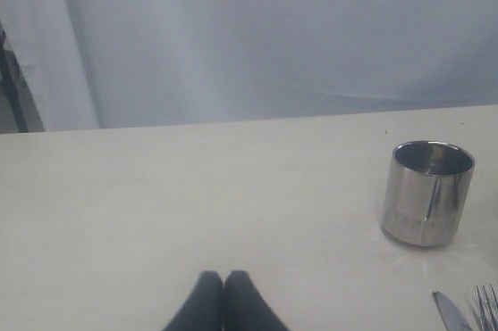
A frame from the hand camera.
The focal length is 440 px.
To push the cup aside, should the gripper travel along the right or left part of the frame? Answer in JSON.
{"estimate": "right"}
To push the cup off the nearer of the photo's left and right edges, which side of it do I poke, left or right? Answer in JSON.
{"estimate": "left"}
